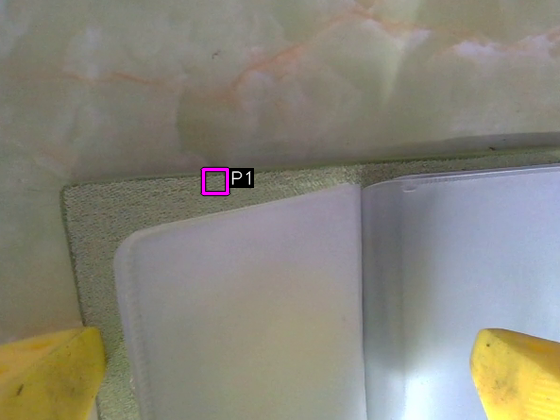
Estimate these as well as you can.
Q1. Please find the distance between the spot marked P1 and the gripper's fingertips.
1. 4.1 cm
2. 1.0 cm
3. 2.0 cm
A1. 1.

